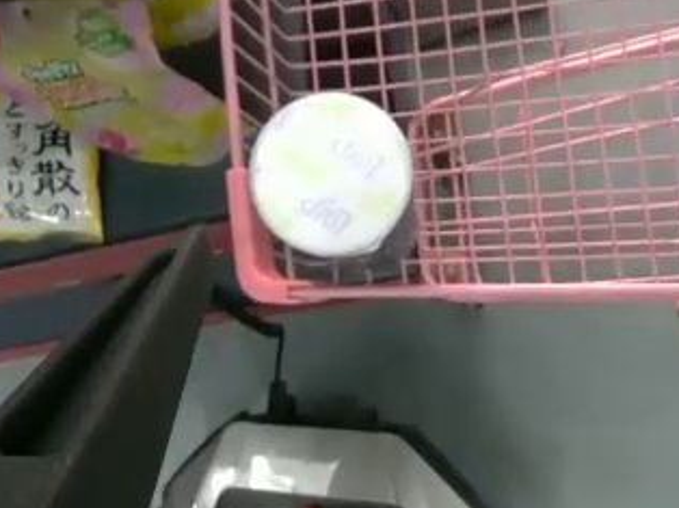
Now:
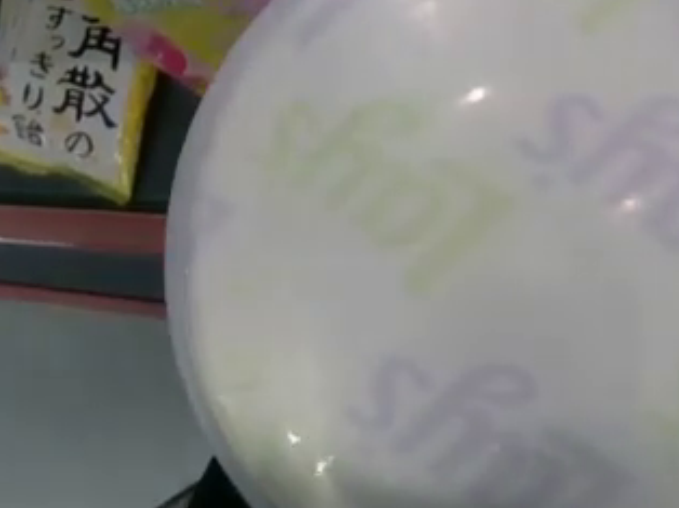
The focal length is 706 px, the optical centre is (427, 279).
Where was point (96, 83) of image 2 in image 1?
[59, 168]
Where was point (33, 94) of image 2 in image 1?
[15, 186]
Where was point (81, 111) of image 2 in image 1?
[53, 189]
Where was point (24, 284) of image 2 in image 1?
out of view
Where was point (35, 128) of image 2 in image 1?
[23, 209]
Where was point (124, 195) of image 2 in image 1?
[99, 237]
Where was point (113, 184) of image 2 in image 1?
[90, 232]
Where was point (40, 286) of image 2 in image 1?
[5, 347]
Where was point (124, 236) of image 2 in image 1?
[104, 266]
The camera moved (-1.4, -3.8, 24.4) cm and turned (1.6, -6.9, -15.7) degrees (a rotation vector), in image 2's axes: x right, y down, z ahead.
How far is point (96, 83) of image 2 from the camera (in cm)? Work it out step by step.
Match in image 1: (59, 168)
Lens distortion: small
Corrected for the turn = (59, 168) rotated by (-1.6, 6.9, 15.7) degrees = (200, 114)
Shift in x = 200 - 96 = 104 px
Pixels from centre = 200 - 427 = -227 px
Depth = (focal length × move right - pixels from centre × move ahead) / shift = (706 × (-1.4) - (-227) × 24.4) / 104 = (-988.4 - (-5538.8)) / 104 = 4550.4 / 104 = 43.8 cm
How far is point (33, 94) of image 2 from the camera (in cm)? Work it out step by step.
Match in image 1: (15, 186)
Lens distortion: small
Corrected for the turn = (15, 186) rotated by (-1.6, 6.9, 15.7) degrees = (157, 120)
Shift in x = 157 - 33 = 124 px
Pixels from centre = 157 - 427 = -270 px
Depth = (focal length × move right - pixels from centre × move ahead) / shift = (706 × (-1.4) - (-270) × 24.4) / 124 = (-988.4 - (-6588)) / 124 = 5599.6 / 124 = 45.2 cm
